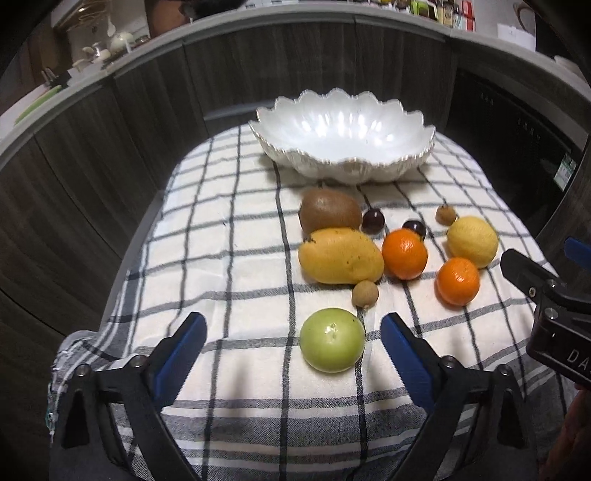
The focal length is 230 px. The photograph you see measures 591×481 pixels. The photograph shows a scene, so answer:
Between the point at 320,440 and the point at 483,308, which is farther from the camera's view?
the point at 483,308

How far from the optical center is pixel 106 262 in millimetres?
668

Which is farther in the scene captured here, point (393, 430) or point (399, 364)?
point (393, 430)

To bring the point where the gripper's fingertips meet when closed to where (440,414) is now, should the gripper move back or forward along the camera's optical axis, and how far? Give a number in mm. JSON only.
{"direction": "back", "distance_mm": 86}

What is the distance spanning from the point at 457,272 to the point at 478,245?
46mm

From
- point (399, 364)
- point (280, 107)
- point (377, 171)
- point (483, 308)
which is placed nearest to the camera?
point (399, 364)

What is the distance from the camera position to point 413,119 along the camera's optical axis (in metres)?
0.304

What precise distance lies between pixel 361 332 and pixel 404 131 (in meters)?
0.357

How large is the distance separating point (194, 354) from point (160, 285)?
0.166m

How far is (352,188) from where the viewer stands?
0.288 metres

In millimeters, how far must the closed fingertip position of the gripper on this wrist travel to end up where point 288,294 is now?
75

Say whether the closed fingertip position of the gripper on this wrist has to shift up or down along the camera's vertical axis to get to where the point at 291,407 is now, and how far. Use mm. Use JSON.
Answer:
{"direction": "down", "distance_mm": 83}

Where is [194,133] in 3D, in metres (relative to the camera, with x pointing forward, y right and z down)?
(0.797, -0.411, -0.491)

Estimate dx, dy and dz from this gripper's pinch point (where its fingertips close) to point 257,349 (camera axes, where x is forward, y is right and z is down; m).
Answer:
(0.045, -0.029, 0.046)

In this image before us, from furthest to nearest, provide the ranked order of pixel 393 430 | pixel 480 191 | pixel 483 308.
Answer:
pixel 480 191 > pixel 483 308 > pixel 393 430

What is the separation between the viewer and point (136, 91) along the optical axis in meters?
0.581

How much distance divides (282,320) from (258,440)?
0.106 meters

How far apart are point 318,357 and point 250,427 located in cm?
8.2

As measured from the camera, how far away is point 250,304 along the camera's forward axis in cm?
20.1

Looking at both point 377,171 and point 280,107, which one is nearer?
point 377,171

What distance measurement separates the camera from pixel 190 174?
35.1cm

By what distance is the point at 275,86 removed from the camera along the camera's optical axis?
25.92 inches

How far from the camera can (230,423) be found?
13.6cm

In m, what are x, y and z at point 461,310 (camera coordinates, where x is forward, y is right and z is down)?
(0.173, 0.166, 0.059)

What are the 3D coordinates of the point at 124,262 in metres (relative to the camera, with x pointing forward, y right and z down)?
(0.779, -0.724, 0.047)

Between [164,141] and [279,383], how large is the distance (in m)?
1.038

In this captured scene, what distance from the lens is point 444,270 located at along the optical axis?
0.175 metres
